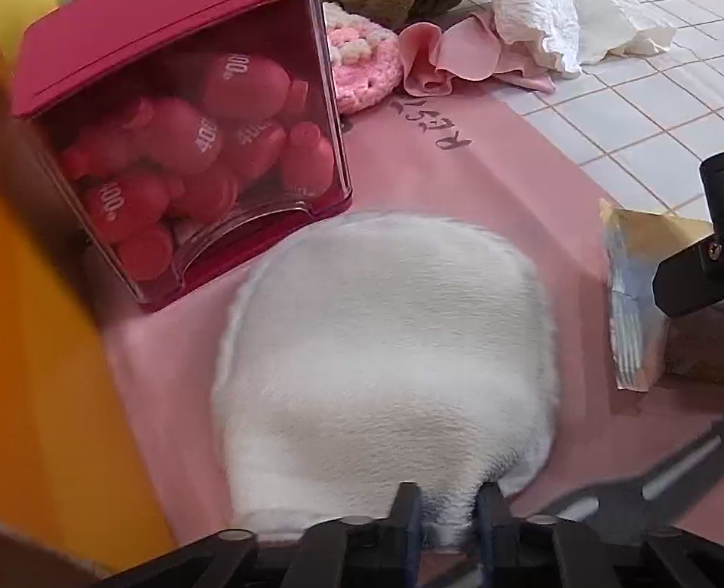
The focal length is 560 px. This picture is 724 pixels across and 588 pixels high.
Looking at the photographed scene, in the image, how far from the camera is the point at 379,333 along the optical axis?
0.181 metres

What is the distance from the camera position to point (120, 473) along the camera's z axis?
0.173m

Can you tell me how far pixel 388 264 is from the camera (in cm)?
19.6

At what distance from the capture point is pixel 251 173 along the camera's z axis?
23.1 centimetres

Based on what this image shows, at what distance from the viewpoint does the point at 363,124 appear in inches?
11.96

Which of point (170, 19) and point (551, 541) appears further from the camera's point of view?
point (170, 19)

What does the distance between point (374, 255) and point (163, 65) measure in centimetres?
10.5

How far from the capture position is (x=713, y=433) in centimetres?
17.4

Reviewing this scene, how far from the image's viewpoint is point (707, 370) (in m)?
0.179

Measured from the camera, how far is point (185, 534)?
185 mm

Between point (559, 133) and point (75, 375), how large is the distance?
25.8 cm

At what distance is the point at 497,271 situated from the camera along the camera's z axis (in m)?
0.185

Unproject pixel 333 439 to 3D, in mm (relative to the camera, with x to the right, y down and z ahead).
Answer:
(-9, 43, 163)

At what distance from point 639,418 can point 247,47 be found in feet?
0.658

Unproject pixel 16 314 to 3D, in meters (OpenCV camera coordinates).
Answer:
(-0.108, 0.003, 0.152)

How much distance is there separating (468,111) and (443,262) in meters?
0.149

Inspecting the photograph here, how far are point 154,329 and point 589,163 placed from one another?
226 mm

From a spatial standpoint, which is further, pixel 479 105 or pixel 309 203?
pixel 479 105

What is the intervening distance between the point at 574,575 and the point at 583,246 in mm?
187

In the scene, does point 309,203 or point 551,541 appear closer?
point 551,541

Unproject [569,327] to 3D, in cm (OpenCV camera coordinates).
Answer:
(8.2, 1.2, 21.2)

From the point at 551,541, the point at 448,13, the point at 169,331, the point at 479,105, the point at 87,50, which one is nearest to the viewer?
the point at 551,541

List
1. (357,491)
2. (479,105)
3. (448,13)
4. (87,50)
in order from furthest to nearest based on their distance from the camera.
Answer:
(448,13), (479,105), (87,50), (357,491)
